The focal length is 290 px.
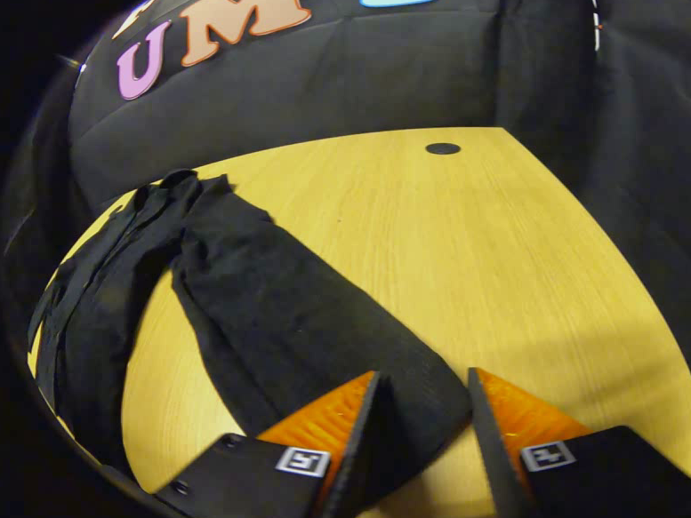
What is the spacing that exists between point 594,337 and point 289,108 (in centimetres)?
73.0

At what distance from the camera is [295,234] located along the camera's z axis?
0.296 meters

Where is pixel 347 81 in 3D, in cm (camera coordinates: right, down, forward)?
(-2.5, -44.8, 54.6)

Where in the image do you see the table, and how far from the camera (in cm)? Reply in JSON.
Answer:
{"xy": [476, 243], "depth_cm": 22.9}

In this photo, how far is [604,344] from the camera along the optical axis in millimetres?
128

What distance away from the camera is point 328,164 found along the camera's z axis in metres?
0.447

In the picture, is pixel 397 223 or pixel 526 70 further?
pixel 526 70

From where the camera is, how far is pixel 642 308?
0.134 metres

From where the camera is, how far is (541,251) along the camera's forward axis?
206 mm

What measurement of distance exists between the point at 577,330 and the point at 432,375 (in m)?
0.108

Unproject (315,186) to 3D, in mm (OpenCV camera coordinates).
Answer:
(-43, -110, 383)

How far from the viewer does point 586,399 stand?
0.348 feet

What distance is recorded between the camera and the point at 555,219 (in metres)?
0.236

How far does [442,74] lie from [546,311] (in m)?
0.610

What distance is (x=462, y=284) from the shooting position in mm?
199

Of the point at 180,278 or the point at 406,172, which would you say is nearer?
the point at 180,278

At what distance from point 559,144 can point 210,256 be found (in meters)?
0.805

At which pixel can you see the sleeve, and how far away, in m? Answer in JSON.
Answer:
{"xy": [298, 323], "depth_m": 0.195}

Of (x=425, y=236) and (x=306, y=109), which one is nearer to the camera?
(x=425, y=236)
